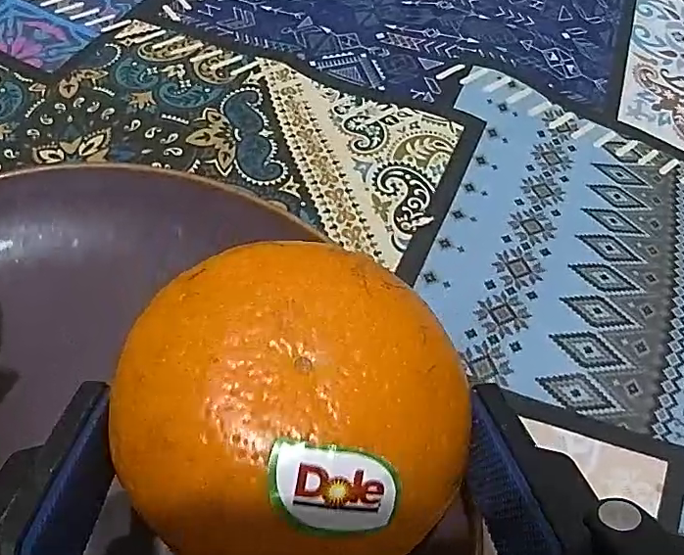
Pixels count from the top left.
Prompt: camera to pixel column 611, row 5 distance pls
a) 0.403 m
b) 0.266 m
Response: b

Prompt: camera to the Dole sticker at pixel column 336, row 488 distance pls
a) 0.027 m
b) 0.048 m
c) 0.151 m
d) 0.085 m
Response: d

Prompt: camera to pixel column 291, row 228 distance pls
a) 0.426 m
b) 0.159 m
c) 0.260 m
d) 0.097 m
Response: b

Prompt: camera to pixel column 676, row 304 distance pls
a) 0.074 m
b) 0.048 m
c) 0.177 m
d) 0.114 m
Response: c

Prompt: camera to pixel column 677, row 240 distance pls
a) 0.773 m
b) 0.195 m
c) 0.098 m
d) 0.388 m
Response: b

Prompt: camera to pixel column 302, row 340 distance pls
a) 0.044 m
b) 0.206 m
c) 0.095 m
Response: c

